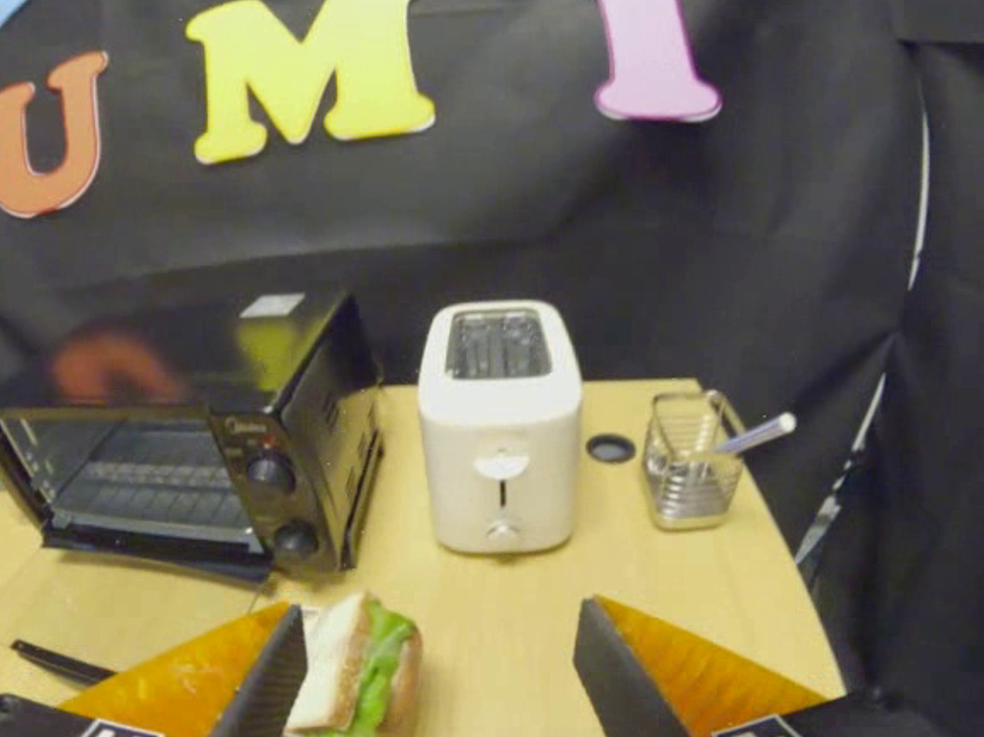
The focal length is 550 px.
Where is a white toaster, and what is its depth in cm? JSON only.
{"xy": [501, 371], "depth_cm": 43.1}
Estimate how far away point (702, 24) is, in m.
0.47
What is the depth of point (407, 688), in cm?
24.2
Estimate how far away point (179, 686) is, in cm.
8.9
